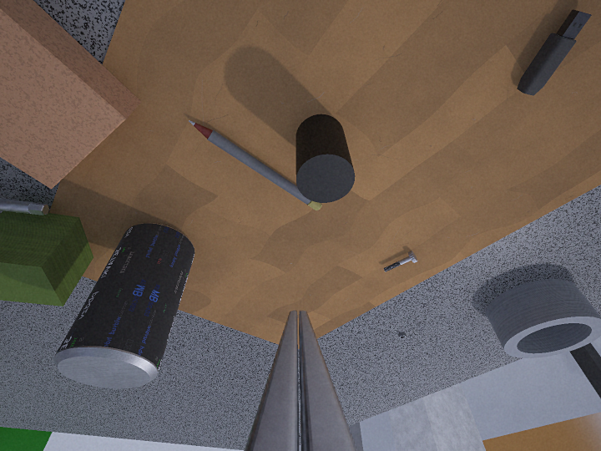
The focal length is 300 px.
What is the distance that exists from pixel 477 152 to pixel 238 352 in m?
0.421

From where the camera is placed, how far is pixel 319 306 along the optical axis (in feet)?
1.247

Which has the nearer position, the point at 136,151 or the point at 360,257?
the point at 136,151

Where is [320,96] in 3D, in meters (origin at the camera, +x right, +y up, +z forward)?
(0.014, 0.086, 0.201)

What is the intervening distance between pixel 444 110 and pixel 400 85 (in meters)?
0.039

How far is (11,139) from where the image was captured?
19.0cm

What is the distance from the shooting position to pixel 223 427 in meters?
0.773

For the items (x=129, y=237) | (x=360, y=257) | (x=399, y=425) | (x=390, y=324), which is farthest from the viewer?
(x=399, y=425)

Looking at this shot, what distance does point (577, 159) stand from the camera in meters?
0.238

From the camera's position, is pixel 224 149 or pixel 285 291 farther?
pixel 285 291

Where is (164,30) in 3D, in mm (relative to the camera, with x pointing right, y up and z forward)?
(-79, 112, 174)

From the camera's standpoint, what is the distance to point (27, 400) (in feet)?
1.996

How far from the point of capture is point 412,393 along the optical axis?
0.620m

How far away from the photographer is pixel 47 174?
0.208m

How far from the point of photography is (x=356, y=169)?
0.241 meters

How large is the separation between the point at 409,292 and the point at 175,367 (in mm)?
401

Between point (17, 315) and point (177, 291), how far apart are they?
0.296 m
